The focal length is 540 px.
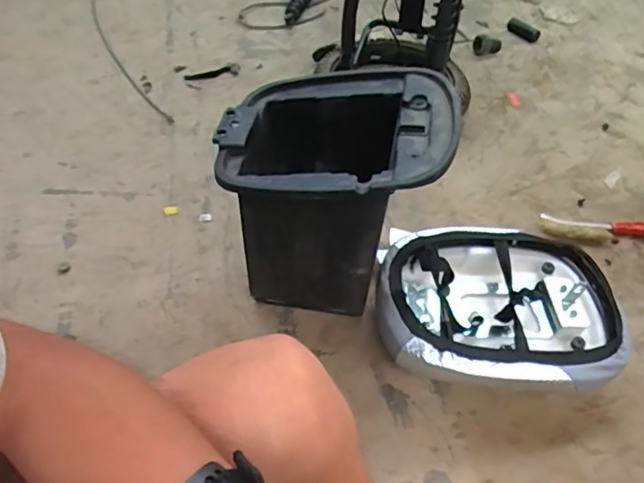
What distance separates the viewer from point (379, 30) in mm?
1456

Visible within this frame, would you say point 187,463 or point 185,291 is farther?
point 185,291

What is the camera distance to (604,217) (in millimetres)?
1053

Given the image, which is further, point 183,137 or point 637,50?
point 637,50

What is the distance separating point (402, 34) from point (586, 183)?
0.559m

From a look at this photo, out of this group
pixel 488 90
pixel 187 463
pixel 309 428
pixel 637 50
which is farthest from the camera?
pixel 637 50

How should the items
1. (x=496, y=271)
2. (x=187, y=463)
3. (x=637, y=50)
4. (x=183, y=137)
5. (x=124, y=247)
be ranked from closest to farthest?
(x=187, y=463)
(x=496, y=271)
(x=124, y=247)
(x=183, y=137)
(x=637, y=50)

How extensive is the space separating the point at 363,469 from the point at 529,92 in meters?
1.142

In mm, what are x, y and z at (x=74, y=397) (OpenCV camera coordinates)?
(-136, 86, 306)

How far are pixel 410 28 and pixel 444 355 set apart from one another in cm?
88.4

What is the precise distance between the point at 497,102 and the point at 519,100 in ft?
0.192

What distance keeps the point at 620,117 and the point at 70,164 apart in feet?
3.973

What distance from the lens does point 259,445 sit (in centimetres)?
34.4

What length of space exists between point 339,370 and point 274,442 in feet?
1.604

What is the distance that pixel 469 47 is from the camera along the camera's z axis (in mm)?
1432

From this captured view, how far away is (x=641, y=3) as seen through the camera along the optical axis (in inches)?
64.55

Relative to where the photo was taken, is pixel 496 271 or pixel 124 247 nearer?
pixel 496 271

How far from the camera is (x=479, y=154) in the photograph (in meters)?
1.155

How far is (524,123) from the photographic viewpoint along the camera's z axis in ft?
4.017

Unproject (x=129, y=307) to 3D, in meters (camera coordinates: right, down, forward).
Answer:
(-0.307, 0.106, 0.884)

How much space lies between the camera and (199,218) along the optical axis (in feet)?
3.272

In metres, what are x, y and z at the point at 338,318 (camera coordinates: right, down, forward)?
(0.028, 0.126, 0.883)

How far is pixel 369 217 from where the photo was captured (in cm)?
67.0
